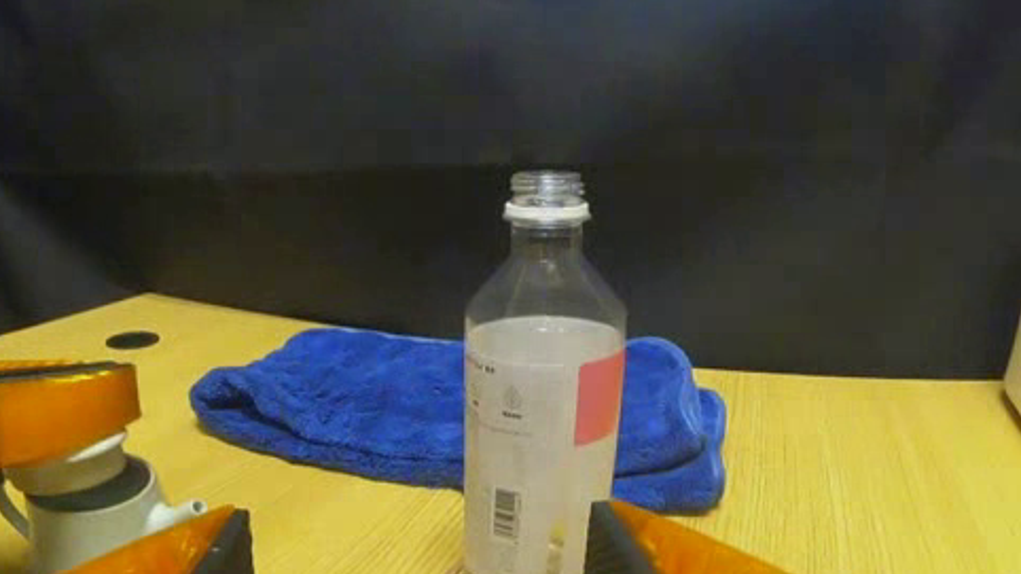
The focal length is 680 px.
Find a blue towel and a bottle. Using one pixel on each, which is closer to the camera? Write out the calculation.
Blue towel: at (350, 401), depth: about 43.2 cm
Bottle: at (547, 316), depth: about 22.6 cm
Comparison: 22.6 < 43.2
Closer: bottle
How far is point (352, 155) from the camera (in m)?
0.647
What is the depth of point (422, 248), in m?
0.632
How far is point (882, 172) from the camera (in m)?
0.440
